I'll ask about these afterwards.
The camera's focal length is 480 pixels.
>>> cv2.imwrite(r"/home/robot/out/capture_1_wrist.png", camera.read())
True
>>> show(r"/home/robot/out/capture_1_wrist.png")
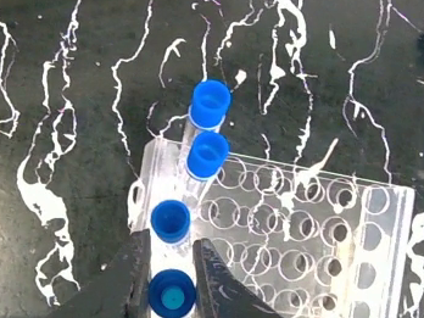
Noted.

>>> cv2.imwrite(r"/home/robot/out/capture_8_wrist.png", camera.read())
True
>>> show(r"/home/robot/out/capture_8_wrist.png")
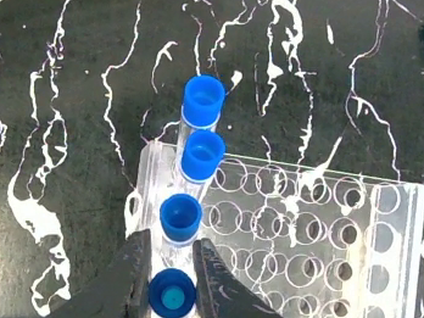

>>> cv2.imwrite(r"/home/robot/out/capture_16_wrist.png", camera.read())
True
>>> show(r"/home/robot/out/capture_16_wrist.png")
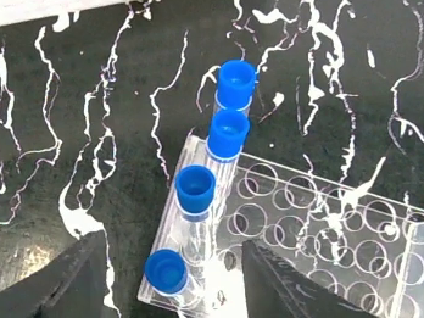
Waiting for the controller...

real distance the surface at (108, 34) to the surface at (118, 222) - 10.0 cm
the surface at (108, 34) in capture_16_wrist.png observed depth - 25.3 cm
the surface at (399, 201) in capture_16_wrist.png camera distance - 25.6 cm
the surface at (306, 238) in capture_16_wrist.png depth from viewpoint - 24.4 cm
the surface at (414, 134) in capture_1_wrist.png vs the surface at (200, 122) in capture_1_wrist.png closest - the surface at (200, 122) in capture_1_wrist.png
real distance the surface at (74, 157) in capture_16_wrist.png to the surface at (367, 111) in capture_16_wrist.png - 15.8 cm
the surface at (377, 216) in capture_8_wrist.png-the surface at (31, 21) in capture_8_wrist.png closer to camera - the surface at (31, 21) in capture_8_wrist.png
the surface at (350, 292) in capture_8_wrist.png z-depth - 25.1 cm
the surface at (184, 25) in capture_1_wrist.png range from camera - 25.3 cm
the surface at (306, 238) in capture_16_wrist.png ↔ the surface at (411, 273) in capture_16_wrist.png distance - 5.2 cm
